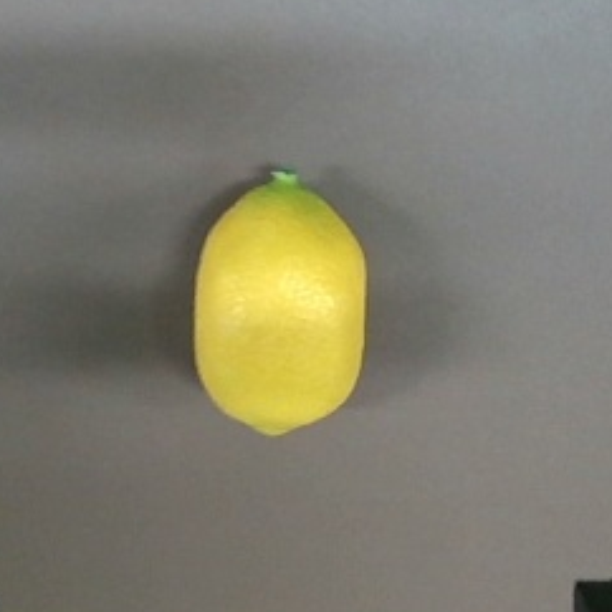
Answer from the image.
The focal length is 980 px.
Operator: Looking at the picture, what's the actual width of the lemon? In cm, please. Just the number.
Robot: 6.0
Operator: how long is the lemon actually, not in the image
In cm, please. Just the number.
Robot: 9.4
